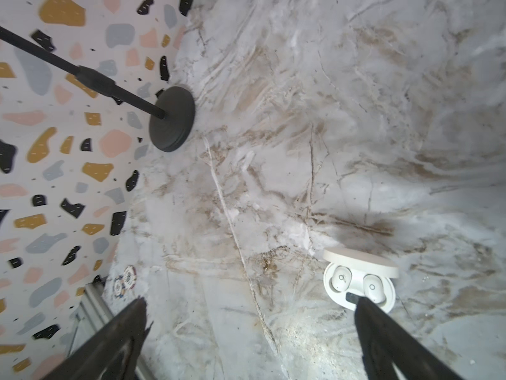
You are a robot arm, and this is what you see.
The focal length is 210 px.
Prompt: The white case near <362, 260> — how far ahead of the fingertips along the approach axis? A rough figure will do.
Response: 6 centimeters

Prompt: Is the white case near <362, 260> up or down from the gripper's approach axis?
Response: down

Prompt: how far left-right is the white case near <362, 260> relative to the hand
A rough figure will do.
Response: right by 9 centimeters

